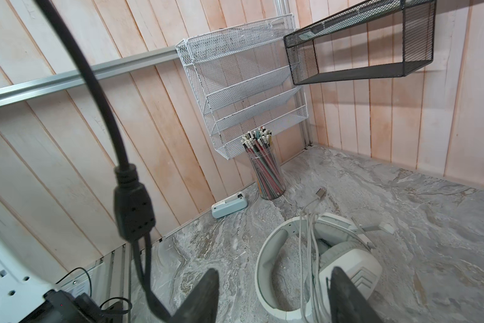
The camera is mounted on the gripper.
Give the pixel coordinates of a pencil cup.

[268, 174]

